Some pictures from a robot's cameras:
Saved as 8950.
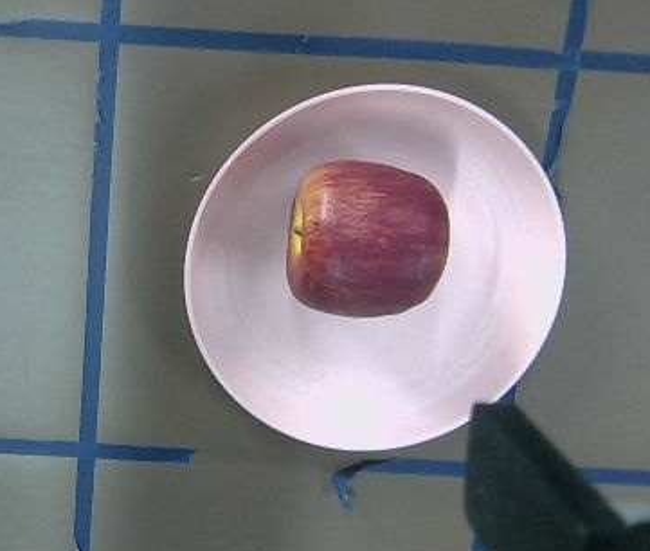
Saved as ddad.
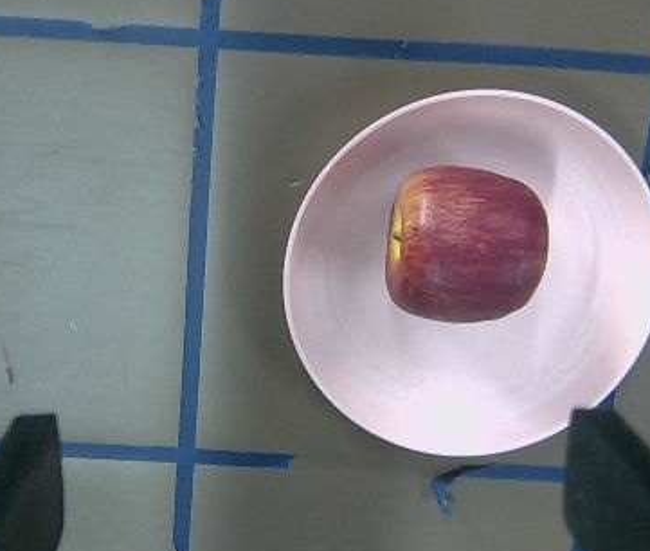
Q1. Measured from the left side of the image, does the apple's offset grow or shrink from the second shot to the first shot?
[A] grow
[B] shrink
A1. [B]

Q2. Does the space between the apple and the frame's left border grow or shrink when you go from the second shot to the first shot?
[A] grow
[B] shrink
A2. [B]

